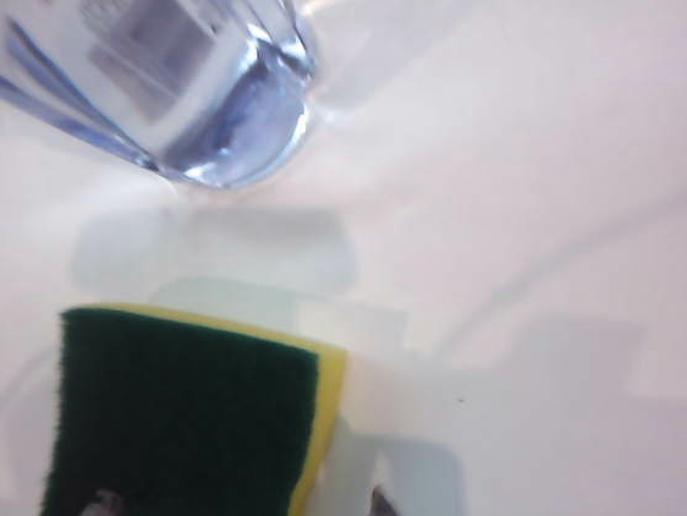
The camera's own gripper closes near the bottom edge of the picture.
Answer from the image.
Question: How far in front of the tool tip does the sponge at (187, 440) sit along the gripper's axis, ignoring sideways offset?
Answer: 3.1 centimetres.

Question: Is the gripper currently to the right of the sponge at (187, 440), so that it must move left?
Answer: Yes.

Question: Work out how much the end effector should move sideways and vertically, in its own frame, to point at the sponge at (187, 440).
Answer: 1.9 centimetres left; 2.0 centimetres down.

